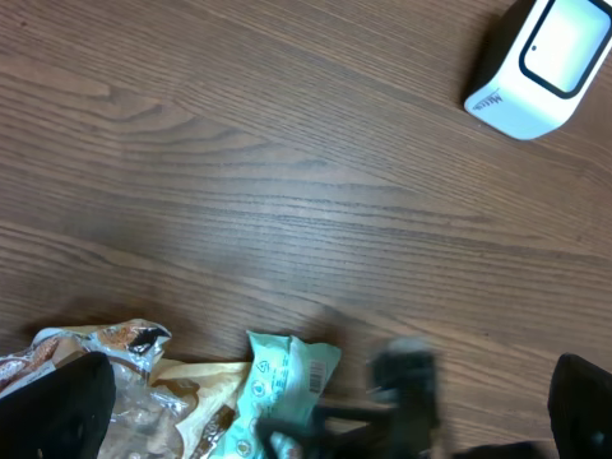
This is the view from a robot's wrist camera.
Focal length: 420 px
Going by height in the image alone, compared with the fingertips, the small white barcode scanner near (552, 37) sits higher.
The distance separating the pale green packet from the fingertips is 25.6 centimeters.
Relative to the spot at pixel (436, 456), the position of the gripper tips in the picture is higher.
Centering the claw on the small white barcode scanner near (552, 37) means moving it 19.9 centimeters right and 6.6 centimeters up.
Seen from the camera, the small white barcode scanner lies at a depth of 36.3 centimeters.
